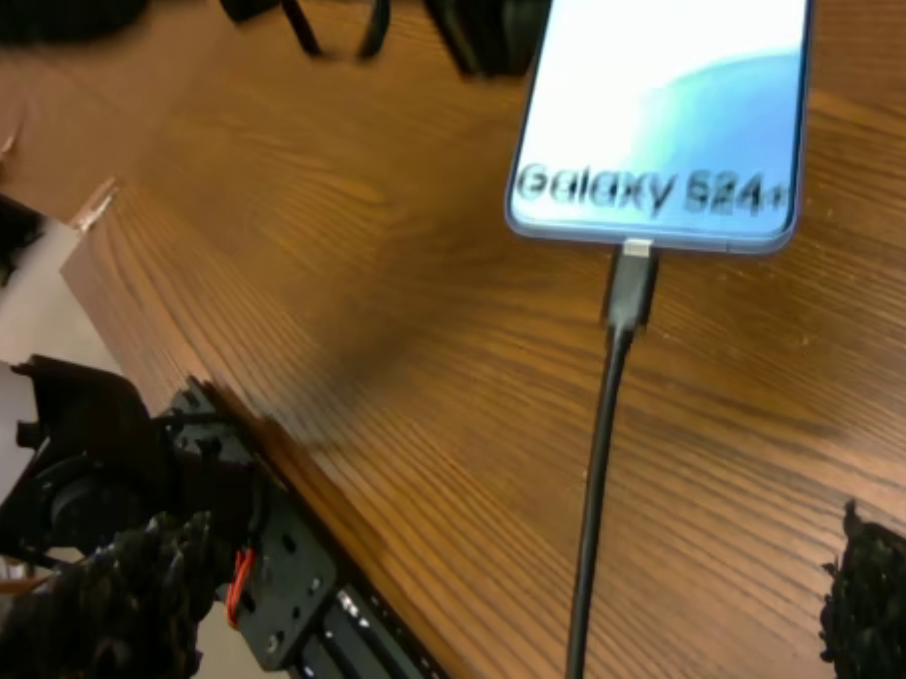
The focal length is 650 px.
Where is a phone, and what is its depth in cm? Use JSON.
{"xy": [661, 142], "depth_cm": 16.7}
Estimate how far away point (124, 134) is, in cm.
79.1
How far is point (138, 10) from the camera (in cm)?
20.7
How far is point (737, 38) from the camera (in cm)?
17.3
